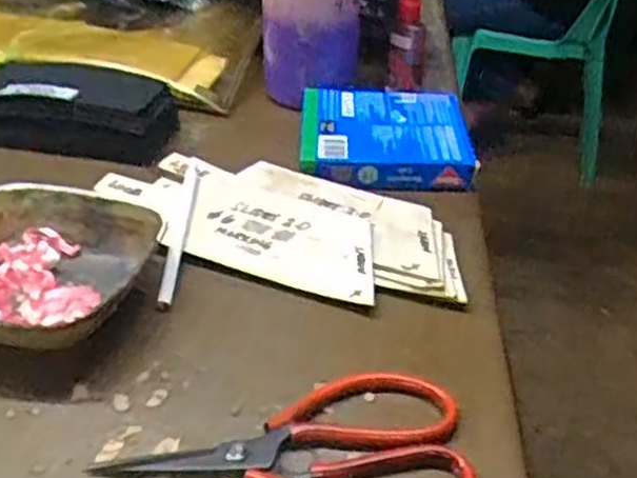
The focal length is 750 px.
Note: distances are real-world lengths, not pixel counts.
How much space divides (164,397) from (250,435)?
55 millimetres

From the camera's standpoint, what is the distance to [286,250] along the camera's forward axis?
52.5 centimetres

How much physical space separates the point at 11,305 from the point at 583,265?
1.438 metres

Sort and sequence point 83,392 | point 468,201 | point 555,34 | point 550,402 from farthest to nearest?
point 555,34, point 550,402, point 468,201, point 83,392

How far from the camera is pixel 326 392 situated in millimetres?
423

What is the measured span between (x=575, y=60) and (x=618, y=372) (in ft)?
3.119

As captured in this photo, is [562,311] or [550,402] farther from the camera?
[562,311]

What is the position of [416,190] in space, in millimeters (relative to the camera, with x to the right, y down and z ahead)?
(80, -40, 606)

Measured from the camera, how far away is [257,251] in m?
0.526

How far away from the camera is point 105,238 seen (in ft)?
1.673

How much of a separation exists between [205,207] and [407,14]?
0.988ft

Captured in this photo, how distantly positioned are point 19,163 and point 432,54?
45.0cm

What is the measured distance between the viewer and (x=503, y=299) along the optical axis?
5.309ft

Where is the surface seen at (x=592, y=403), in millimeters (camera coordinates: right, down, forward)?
(516, 313, 1382)

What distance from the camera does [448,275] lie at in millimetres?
504

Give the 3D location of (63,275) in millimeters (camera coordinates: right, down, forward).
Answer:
(-158, 22, 508)

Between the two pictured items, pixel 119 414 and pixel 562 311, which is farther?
pixel 562 311

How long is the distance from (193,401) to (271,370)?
4.7 cm

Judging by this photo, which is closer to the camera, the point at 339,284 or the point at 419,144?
the point at 339,284

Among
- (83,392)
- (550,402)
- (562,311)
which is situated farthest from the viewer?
(562,311)

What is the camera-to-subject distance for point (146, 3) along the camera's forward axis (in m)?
0.846

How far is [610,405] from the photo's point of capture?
1.374 m

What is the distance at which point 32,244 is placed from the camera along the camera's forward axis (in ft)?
1.669
